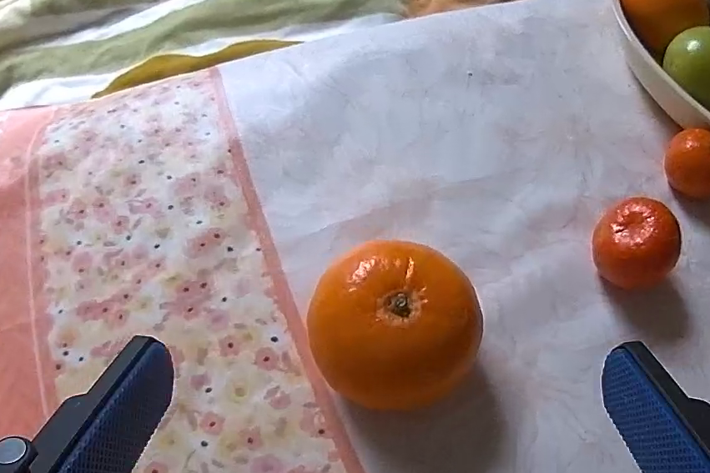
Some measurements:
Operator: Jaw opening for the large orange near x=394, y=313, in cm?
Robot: approx. 5.6 cm
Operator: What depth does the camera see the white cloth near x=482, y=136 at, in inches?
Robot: approx. 9.8 in
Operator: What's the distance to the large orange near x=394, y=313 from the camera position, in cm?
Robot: approx. 15.1 cm
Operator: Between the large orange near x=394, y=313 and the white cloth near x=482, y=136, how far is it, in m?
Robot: approx. 0.125 m
